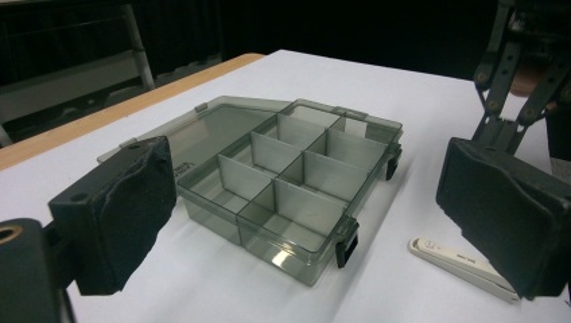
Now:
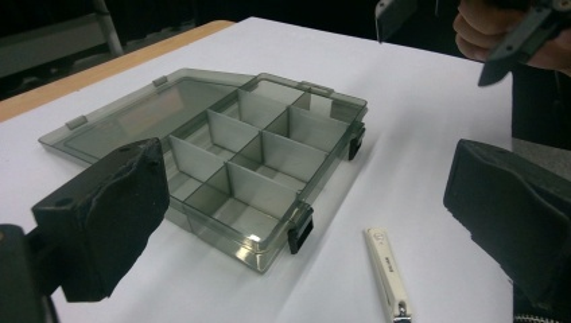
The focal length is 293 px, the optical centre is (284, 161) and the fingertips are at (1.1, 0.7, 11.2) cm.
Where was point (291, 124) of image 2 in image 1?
[329, 146]
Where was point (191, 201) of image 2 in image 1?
[244, 213]
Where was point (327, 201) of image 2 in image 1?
[369, 219]
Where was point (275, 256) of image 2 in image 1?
[322, 270]
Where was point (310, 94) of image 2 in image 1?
[345, 118]
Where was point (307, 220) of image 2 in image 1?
[354, 233]
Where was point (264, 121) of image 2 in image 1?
[303, 143]
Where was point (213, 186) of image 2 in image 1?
[258, 203]
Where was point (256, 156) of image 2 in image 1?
[297, 176]
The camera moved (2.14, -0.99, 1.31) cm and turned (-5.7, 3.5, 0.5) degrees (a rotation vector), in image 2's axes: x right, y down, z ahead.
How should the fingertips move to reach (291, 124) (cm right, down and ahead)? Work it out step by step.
Same point in image 1: (329, 146)
Lens distortion: small
With the camera's turn undone = (329, 146) rotated by (5.7, -3.5, -0.5) degrees = (311, 116)
Parallax in x = 311 - 291 = 20 px
Pixels from centre = 311 - 284 = 27 px
Depth = (focal length * move right - pixels from centre * move ahead) / parallax = (293 * 2.14 - 27 * 1.31) / 20 = (627.02 - 35.37) / 20 = 591.65 / 20 = 29.6 cm
Right of the camera = (x - centre x) * depth / focal length = (291 - 284) * 29.6 / 293 = 0.7 cm
Down from the camera = (y - centre y) * depth / focal length = (124 - 161) * 29.6 / 293 = -3.7 cm
Offset = (right, down, depth) - fingertips = (0.7, -3.7, 29.6) - (1.1, 0.7, 11.2) = (-0.4, -4.4, 18.4) cm
Would closing now pinch that exact spot? no
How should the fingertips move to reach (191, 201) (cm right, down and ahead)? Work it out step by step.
Same point in image 1: (244, 213)
Lens distortion: small
With the camera's turn undone = (244, 213) rotated by (5.7, -3.5, -0.5) degrees = (227, 184)
Parallax in x = 227 - 191 = 36 px
Pixels from centre = 227 - 284 = -57 px
Depth = (focal length * move right - pixels from centre * move ahead) / parallax = (293 * 2.14 - (-57) * 1.31) / 36 = (627.02 - (-74.67)) / 36 = 701.69 / 36 = 19.5 cm
Right of the camera = (x - centre x) * depth / focal length = (191 - 284) * 19.5 / 293 = -6.2 cm
Down from the camera = (y - centre y) * depth / focal length = (201 - 161) * 19.5 / 293 = 2.7 cm
Offset = (right, down, depth) - fingertips = (-6.2, 2.7, 19.5) - (1.1, 0.7, 11.2) = (-7.3, 2.0, 8.3) cm
Would closing now pinch that exact spot? no
